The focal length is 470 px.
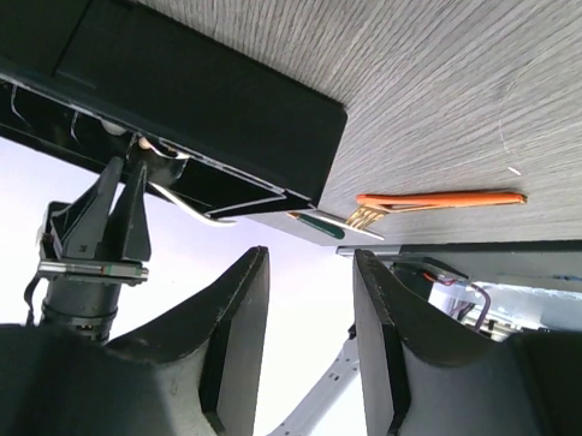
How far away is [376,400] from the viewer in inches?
3.44

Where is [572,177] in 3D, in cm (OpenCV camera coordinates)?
(13.1, -1.9, 20.9)

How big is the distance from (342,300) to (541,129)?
851 millimetres

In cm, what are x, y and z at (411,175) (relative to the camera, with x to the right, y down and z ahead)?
(7.7, -2.7, 29.5)

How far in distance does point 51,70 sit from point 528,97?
180 mm

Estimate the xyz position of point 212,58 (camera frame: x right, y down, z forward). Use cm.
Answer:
(-3.5, -7.0, 20.6)

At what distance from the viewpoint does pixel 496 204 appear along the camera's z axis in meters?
0.29

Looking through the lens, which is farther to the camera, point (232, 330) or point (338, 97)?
point (338, 97)

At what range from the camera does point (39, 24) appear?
0.606ft

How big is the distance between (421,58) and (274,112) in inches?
2.94

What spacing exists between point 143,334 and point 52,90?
0.14m

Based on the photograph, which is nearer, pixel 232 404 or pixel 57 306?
pixel 232 404

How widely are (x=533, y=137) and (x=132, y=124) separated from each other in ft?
0.54

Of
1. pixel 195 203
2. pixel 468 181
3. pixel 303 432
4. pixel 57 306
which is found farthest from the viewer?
pixel 303 432

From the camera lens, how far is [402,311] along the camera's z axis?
0.293 feet

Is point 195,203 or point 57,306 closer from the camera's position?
point 57,306

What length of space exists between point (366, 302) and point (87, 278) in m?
0.32

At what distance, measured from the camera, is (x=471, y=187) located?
27.6 centimetres

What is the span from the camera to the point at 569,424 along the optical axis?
30 mm

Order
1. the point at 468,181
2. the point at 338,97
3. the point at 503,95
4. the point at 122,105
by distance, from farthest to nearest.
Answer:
the point at 468,181 → the point at 338,97 → the point at 122,105 → the point at 503,95

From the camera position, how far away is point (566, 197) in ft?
0.78

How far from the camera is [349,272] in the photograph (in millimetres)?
1007

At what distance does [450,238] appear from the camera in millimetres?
442
